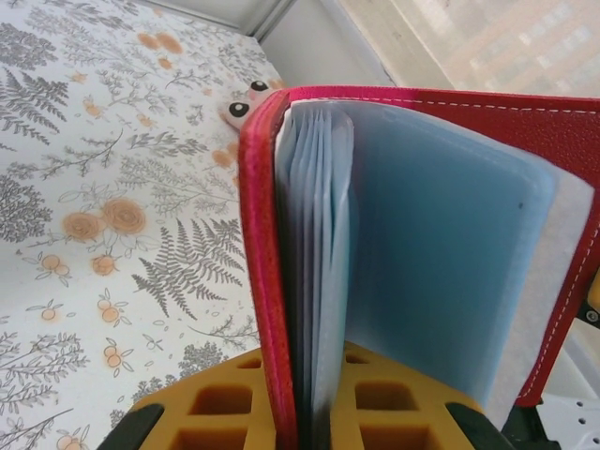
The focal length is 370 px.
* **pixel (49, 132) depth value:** 0.342 meters
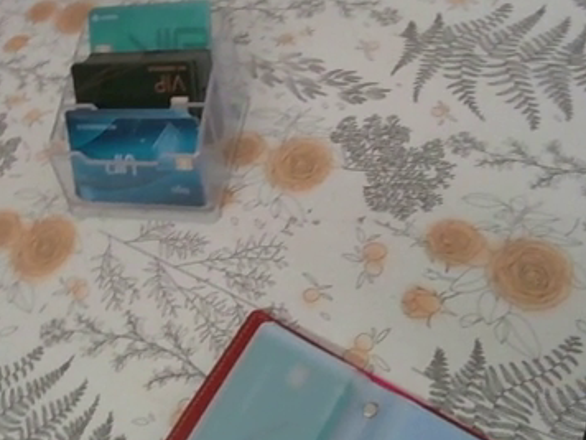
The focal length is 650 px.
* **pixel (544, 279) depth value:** 0.336 meters
